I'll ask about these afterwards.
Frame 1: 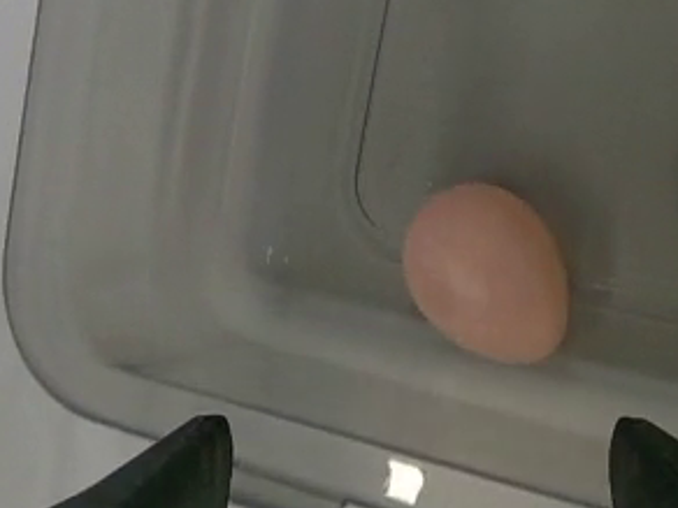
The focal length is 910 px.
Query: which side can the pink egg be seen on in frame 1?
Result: right
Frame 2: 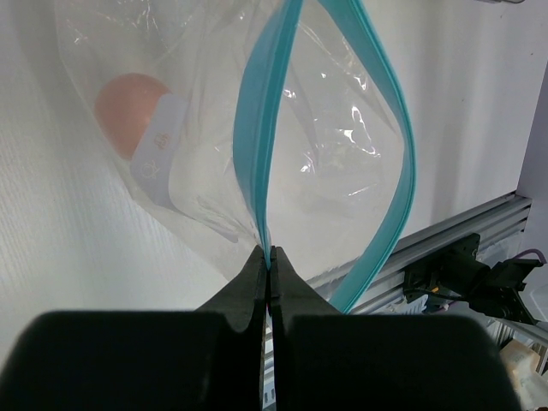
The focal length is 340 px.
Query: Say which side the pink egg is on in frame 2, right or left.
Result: left
